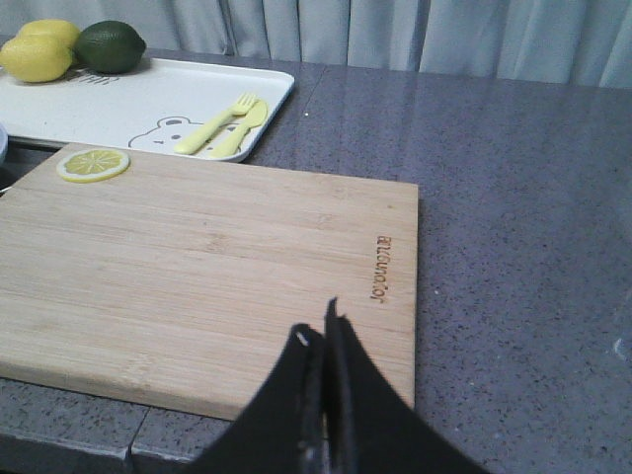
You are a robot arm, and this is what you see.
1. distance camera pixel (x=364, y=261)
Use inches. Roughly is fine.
13
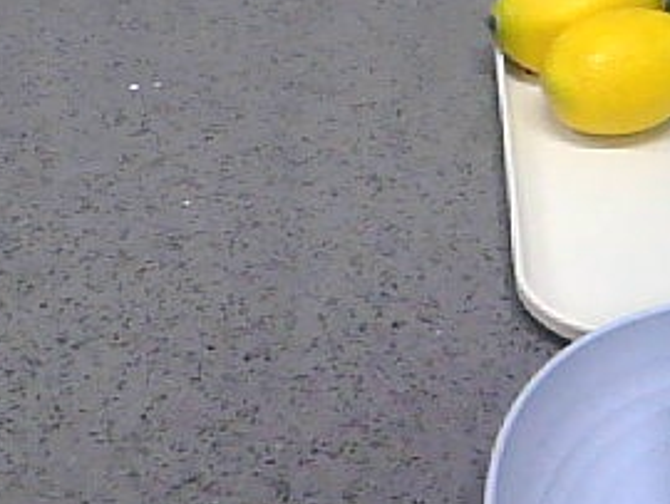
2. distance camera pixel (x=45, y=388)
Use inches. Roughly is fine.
16
